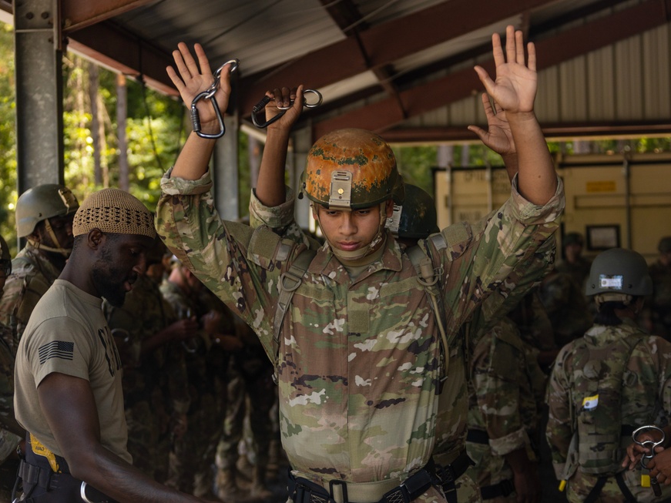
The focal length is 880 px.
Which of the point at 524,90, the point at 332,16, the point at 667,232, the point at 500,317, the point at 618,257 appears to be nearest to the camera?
the point at 524,90

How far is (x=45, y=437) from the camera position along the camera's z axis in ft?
11.0

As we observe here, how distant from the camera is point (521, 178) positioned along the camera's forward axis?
2.92m

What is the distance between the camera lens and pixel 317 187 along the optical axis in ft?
10.1

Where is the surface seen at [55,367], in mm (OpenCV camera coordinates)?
(-1002, 414, 3186)

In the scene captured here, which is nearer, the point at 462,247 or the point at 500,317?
the point at 462,247

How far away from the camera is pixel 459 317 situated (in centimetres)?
323

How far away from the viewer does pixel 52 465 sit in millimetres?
3405

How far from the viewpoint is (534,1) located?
9685 millimetres

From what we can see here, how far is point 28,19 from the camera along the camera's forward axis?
6007 millimetres

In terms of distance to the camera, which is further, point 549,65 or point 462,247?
point 549,65

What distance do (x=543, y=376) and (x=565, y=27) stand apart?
7.10m

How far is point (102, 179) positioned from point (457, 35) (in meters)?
15.9

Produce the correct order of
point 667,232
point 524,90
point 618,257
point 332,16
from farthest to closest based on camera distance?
point 667,232, point 332,16, point 618,257, point 524,90

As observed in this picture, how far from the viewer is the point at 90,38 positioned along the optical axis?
6.87 metres

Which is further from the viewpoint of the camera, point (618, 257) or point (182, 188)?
point (618, 257)

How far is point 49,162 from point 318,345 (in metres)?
3.58

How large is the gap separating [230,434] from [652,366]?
5.86 meters

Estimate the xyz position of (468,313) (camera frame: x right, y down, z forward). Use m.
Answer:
(0.49, 0.23, 3.25)

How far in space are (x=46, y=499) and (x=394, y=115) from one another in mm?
10731

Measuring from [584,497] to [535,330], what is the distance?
2.70 m

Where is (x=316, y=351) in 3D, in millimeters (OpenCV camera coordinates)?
(-68, 357, 3146)

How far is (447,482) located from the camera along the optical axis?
10.7 ft
